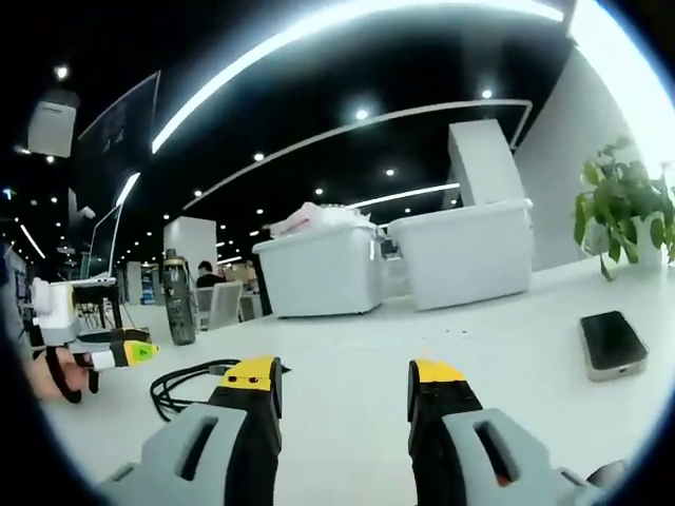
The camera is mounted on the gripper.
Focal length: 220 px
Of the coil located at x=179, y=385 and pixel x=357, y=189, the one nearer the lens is the coil located at x=179, y=385.
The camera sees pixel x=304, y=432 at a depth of 0.14 m.
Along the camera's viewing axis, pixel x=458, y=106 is 2.09 m out.
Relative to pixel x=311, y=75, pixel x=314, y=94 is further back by 0.30 m.
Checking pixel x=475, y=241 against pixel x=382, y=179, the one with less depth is pixel x=475, y=241.
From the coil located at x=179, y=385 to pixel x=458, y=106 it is 3.19 m.
